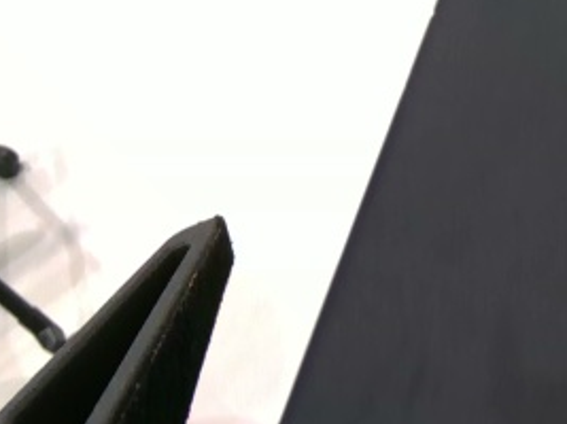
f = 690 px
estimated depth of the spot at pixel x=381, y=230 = 48.9 centimetres
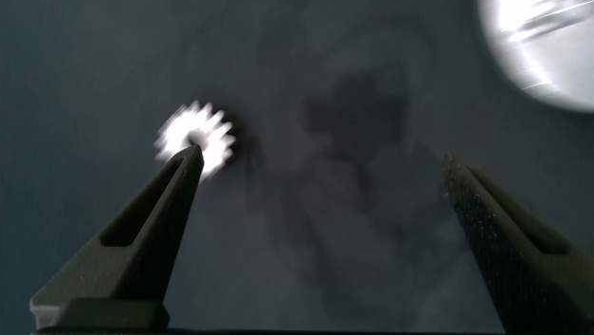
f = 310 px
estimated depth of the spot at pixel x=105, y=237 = 7.8 centimetres
